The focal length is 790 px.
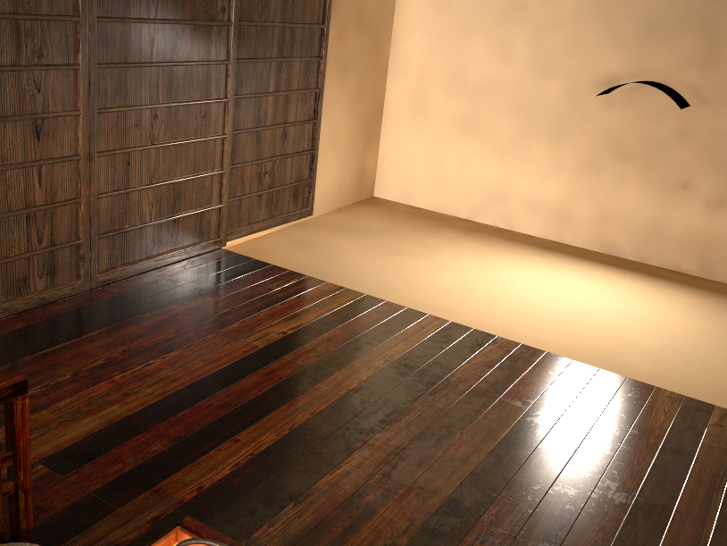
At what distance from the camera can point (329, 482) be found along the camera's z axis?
243cm

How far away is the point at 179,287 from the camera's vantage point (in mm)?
3786

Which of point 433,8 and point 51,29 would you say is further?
point 433,8

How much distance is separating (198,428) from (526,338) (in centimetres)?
177

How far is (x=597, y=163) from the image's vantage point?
505cm

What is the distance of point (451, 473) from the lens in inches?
100

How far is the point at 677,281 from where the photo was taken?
4770 millimetres

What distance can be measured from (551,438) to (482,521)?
0.61m

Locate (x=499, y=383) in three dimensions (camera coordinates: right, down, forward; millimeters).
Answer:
(545, 443, 3190)

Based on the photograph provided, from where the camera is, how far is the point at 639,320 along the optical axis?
4.14 meters

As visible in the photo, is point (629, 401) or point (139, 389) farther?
point (629, 401)

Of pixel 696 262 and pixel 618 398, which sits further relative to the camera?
pixel 696 262

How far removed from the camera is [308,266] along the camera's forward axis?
440cm

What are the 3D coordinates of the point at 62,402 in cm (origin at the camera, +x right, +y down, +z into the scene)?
(-103, 44, 269)

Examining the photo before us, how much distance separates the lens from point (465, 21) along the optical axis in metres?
5.27

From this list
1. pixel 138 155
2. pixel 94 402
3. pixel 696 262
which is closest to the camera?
pixel 94 402

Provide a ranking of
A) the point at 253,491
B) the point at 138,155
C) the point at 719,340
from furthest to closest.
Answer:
the point at 719,340 → the point at 138,155 → the point at 253,491

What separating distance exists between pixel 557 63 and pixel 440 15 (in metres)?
0.88

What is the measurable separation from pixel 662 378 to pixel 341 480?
1.76 metres

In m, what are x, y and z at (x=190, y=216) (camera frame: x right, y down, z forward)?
(-0.91, -0.30, 4.14)

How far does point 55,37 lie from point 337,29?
7.16 feet

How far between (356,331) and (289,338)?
317mm

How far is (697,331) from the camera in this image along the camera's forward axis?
4.07 metres
